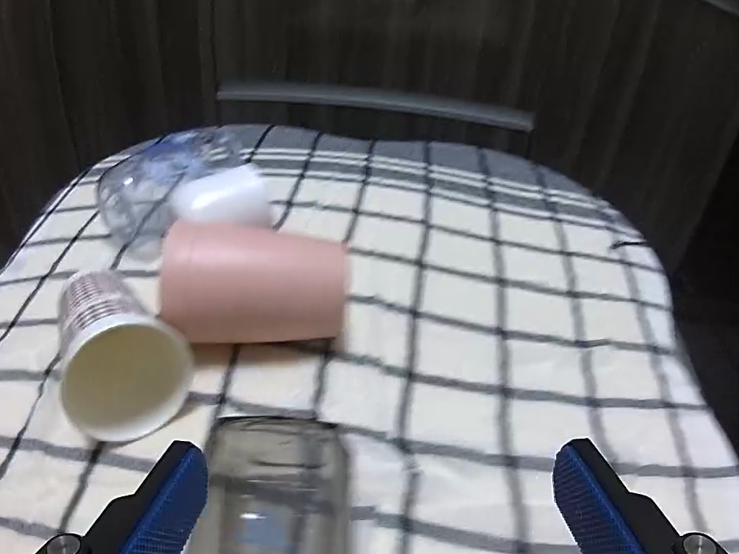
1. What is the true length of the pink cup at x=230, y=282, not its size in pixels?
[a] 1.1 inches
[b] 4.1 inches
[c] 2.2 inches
b
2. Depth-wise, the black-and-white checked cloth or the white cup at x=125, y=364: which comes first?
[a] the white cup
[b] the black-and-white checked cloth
a
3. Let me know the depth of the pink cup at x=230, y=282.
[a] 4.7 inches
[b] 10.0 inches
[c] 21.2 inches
b
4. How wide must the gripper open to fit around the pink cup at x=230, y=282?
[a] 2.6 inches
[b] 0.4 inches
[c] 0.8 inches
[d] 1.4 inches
a
